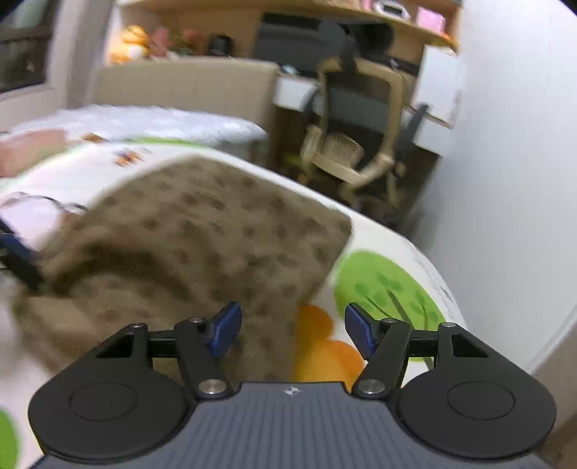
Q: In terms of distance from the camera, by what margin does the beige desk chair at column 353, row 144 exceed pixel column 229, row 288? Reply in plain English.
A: About 93 cm.
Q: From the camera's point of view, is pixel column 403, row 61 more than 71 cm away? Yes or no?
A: Yes.
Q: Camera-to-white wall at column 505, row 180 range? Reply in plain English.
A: The white wall at column 505, row 180 sits about 60 cm away.
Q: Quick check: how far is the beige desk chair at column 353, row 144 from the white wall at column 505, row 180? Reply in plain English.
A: I get 64 cm.
